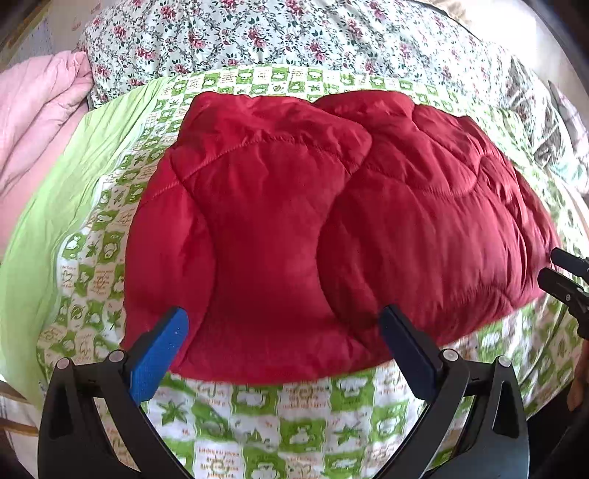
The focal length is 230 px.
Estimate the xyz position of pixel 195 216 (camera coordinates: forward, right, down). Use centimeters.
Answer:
(14.5, -6.0, -1.7)

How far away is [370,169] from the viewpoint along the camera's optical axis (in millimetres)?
152

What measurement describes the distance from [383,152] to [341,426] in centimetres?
22.9

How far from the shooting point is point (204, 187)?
0.15m

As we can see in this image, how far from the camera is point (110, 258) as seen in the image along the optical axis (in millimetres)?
221

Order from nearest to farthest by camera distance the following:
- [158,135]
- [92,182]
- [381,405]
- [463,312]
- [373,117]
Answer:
[463,312], [381,405], [373,117], [92,182], [158,135]

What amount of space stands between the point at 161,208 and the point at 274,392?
0.554 ft

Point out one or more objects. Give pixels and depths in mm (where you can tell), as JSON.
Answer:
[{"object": "plain lime-green sheet", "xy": [44, 220]}, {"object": "green-and-white checked quilt", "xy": [294, 431], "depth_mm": 137}, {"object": "red quilted jacket", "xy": [294, 220], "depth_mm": 134}, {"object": "pink padded blanket", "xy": [37, 110]}]

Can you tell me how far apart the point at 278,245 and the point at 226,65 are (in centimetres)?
53.5

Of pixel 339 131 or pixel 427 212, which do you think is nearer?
pixel 427 212

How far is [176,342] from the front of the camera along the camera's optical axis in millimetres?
89

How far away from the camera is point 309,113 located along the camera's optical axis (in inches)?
7.97

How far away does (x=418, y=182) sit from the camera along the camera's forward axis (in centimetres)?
14.0

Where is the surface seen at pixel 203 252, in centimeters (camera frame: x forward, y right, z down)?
(13.2, -4.9, 0.7)

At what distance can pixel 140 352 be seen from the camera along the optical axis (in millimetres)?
64

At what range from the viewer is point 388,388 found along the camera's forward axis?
150mm

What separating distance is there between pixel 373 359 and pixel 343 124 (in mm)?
193

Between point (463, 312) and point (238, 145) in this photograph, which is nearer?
point (463, 312)
